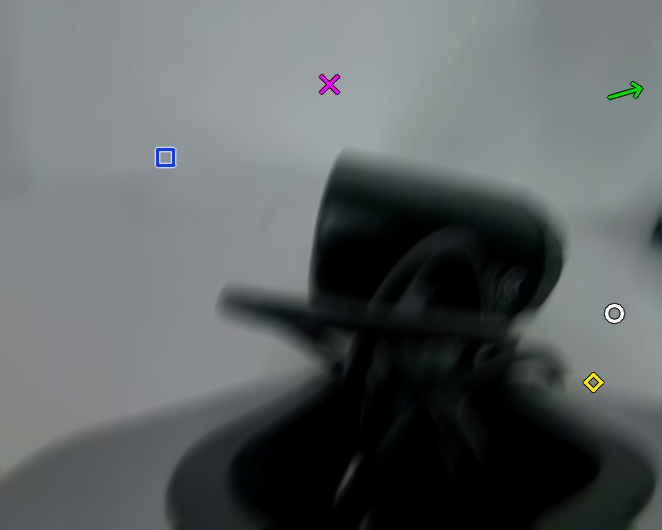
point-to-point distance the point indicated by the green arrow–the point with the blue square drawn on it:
22.9 in.
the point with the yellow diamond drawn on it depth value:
5.4 in.
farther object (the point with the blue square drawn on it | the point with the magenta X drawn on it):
The point with the blue square drawn on it.
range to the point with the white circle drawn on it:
7.1 in.
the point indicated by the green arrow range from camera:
7.6 in.
